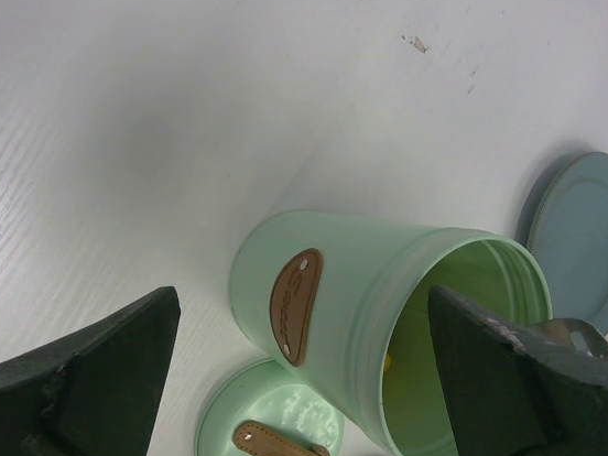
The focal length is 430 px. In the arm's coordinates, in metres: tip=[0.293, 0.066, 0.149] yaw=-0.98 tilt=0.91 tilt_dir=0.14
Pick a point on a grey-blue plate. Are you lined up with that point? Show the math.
Grey-blue plate: at (585, 228)
Where the gripper would land, going straight down: (195, 252)
Gap right in the image ≈ 0.427 m
Gap up in the image ≈ -0.002 m
Image right, in the arm's axes = (cos(yaw), sin(yaw)) = (cos(-0.98), sin(-0.98)) = (0.557, -0.830)
Image up, in the arm's axes = (-sin(yaw), cos(yaw)) = (0.830, 0.557)
Move = gap right × image right + gap up × image up = 0.427 × (0.557, -0.830) + (-0.002) × (0.830, 0.557) = (0.236, -0.356) m
New position = tip + move = (0.293, 0.066) + (0.236, -0.356) = (0.529, -0.290) m
Distance to move = √(0.236² + (-0.356)²) = 0.427 m
Lined up (within 0.02 m)? 0.427 ≥ 0.02, so no
